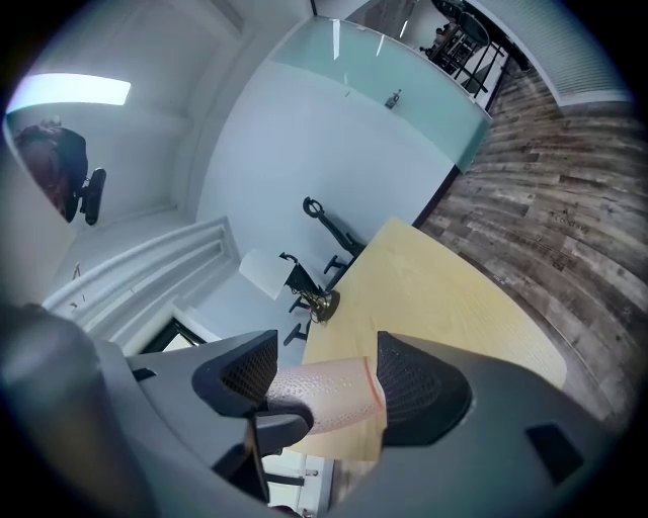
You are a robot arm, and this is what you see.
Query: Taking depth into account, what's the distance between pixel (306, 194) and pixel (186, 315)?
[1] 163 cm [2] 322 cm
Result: 1
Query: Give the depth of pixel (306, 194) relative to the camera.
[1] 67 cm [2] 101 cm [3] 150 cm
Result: 3
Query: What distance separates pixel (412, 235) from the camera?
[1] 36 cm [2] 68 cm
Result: 1
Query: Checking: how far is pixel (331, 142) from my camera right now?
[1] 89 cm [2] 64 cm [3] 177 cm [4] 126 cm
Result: 4
